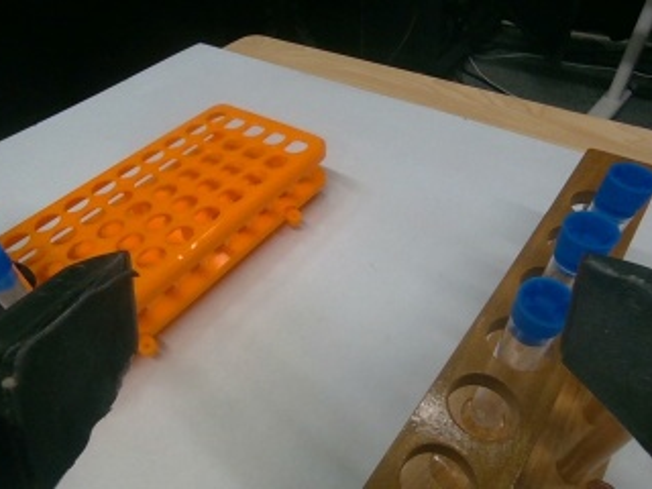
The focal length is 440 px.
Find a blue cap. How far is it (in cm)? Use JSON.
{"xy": [542, 302], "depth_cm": 13.1}
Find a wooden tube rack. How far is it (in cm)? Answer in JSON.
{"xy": [445, 453], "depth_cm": 13.8}
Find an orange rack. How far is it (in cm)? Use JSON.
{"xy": [184, 206], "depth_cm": 30.1}
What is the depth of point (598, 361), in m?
0.08
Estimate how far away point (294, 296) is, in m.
0.29
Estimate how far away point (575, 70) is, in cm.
168.4
